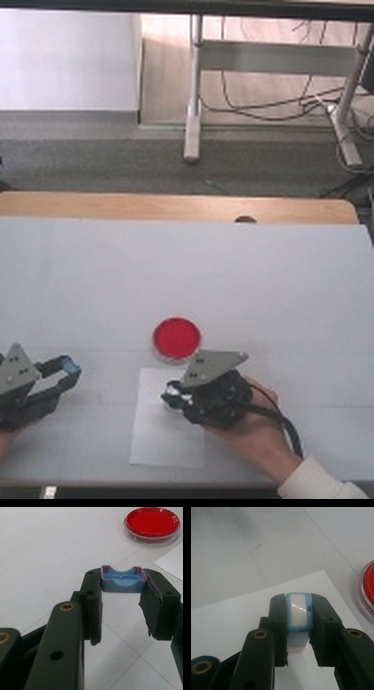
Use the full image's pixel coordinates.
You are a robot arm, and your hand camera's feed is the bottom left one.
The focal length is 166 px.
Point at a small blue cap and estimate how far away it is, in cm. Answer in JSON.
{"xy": [123, 579], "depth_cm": 8.5}
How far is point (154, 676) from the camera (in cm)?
13.0
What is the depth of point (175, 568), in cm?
19.9
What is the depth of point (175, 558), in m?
0.209
